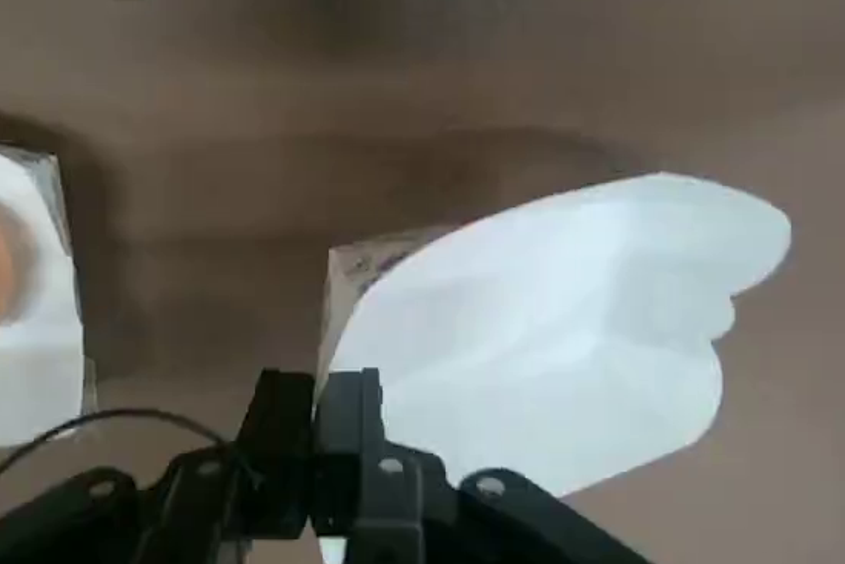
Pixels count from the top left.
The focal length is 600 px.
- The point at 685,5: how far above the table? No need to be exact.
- 0 in.
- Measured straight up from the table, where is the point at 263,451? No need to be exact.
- 5 in.
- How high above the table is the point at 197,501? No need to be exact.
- 6 in.
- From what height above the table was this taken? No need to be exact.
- 8 in.
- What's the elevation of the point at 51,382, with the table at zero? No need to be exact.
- 1 in.
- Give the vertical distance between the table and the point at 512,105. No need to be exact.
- 0 in.
